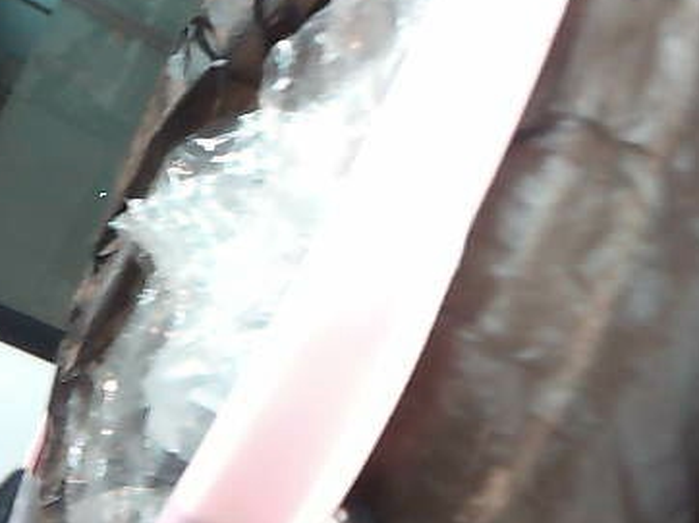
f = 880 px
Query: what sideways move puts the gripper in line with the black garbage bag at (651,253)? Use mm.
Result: 55 mm right
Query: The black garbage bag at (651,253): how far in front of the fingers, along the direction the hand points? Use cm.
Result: 2.2 cm
